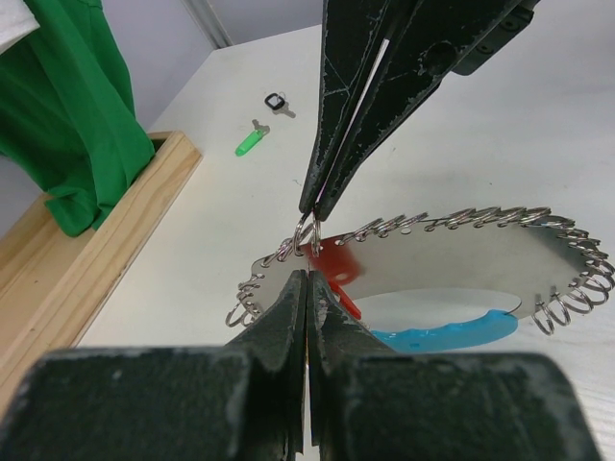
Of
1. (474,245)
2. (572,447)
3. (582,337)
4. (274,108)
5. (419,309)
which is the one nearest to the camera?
(572,447)

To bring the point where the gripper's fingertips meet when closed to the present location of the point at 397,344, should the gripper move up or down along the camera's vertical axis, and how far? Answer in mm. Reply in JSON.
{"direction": "down", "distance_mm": 54}

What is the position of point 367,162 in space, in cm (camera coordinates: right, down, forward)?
(5.7, -7.1, 39.8)

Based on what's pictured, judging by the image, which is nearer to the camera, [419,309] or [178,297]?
[419,309]

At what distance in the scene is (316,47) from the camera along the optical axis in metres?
0.606

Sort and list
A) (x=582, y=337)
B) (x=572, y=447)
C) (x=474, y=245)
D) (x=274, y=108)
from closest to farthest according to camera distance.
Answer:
(x=572, y=447) → (x=474, y=245) → (x=582, y=337) → (x=274, y=108)

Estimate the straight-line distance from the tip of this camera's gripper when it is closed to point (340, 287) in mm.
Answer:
38

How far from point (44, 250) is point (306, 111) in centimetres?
43.9

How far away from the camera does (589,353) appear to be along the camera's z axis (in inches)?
8.75

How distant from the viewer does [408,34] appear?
0.093 m

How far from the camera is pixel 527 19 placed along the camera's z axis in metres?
0.112

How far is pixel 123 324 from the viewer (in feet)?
1.312

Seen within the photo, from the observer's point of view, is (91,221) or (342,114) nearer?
(342,114)

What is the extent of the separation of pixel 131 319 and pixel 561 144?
449 millimetres

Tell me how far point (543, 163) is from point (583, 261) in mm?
174

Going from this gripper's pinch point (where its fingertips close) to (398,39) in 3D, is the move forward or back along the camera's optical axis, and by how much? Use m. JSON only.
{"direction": "back", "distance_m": 0.054}

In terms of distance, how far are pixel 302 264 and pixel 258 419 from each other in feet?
0.425

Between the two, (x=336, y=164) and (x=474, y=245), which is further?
(x=474, y=245)

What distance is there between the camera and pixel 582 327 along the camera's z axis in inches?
9.12

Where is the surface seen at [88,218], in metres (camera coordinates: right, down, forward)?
(-0.326, -0.016, 0.540)

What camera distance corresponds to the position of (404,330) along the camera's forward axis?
27.0cm

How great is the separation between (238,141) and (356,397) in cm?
52.6

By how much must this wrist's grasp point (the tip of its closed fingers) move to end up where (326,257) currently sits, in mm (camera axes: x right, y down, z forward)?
(8, -7, 19)

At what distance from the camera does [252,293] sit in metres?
0.186

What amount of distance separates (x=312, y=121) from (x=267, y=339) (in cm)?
43.4

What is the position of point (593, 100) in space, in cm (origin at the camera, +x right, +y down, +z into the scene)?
(24.9, -11.5, 32.9)

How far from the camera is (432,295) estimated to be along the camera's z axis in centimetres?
27.8
